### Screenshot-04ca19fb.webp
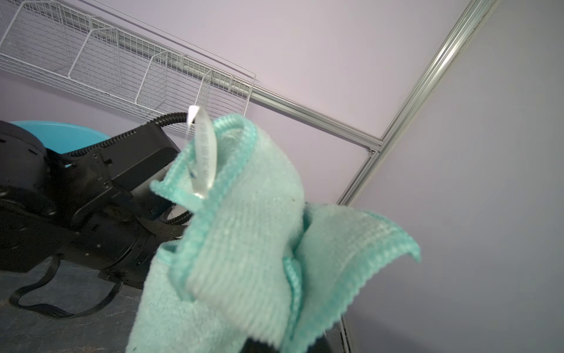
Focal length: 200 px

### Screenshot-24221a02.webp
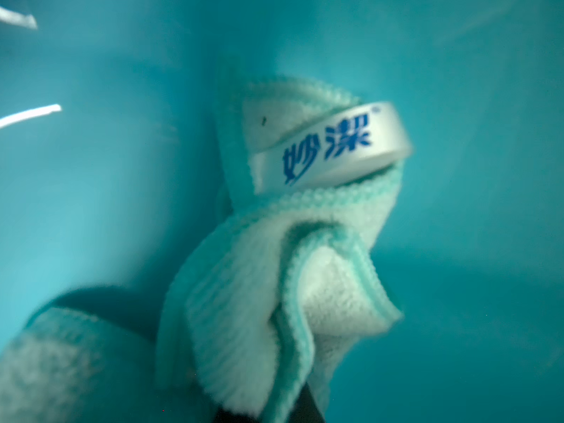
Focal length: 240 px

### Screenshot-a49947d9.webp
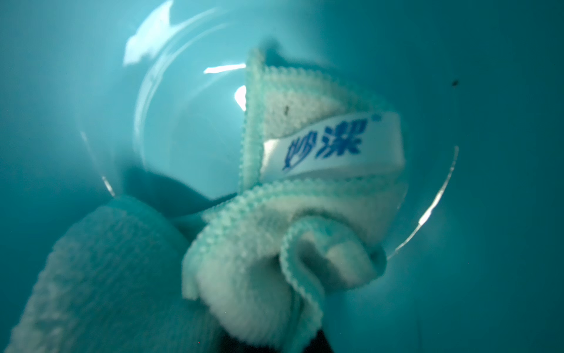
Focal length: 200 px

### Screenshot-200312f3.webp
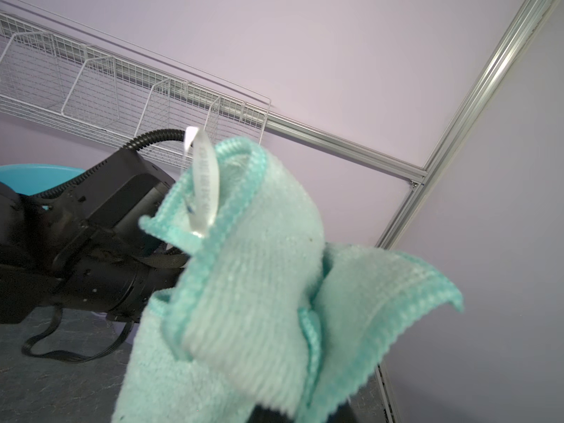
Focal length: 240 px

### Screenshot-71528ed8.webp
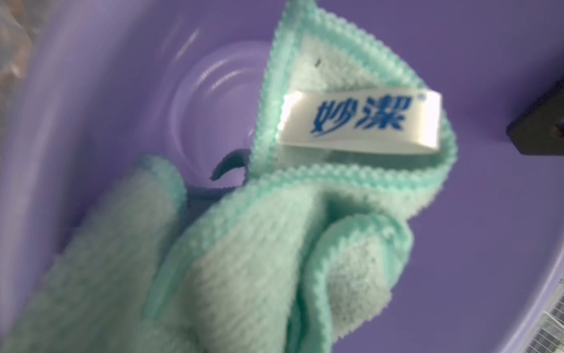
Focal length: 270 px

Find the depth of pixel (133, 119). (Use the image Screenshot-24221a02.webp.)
That's 0.060 metres.
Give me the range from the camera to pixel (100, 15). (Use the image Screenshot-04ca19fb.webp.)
0.483 metres or so.
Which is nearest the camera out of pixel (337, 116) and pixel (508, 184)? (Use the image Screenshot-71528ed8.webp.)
It's pixel (337, 116).
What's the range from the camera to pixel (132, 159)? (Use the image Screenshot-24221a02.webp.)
Its depth is about 0.063 metres.
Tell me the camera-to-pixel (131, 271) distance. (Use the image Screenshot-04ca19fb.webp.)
The depth is 0.170 metres.
